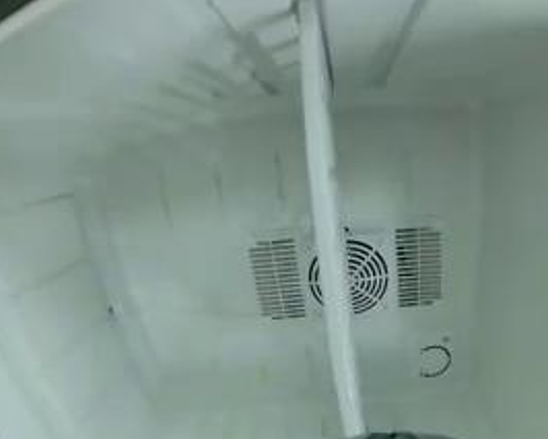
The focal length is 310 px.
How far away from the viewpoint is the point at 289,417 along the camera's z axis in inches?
12.94

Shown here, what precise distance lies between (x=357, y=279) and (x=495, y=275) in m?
0.14

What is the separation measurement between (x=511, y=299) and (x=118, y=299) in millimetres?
415

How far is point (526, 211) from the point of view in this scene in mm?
205

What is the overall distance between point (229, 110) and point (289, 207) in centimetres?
10.3

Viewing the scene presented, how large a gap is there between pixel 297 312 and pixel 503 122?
0.913 feet

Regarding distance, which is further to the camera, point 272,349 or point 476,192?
point 272,349

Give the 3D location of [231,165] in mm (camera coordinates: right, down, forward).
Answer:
(-40, -51, 314)

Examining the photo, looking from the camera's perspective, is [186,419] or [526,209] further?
[186,419]

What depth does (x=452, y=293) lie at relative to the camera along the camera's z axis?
0.28 m

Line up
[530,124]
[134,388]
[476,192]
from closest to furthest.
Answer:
[530,124] → [476,192] → [134,388]

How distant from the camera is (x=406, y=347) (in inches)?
12.00

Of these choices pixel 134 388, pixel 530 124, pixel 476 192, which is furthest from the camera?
pixel 134 388

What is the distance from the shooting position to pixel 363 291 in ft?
1.00

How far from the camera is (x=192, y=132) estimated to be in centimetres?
31.6

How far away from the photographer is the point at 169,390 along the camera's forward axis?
375mm

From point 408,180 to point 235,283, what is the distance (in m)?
0.20

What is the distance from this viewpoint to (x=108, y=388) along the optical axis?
29.6cm

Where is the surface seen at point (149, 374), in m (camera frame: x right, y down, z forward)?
(-0.162, 0.178, 0.364)

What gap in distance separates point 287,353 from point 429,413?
18.6cm

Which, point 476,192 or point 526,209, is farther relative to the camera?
point 476,192

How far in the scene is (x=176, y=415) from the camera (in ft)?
1.16

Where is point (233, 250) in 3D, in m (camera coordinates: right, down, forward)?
(-0.041, 0.031, 0.331)
